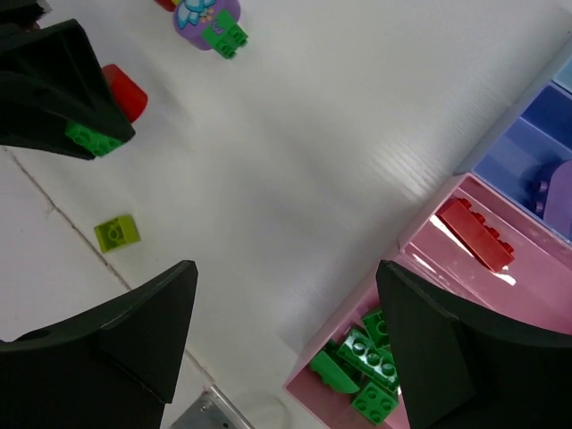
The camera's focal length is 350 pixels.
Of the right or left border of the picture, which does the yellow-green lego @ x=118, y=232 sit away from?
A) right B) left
A

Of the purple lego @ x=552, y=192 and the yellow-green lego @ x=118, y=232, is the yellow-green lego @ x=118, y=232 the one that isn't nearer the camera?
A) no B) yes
B

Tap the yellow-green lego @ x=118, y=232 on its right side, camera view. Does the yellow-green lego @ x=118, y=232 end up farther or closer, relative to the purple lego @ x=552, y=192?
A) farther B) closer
A

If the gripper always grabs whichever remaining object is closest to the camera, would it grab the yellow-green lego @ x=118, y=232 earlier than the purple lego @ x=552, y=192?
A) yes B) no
B

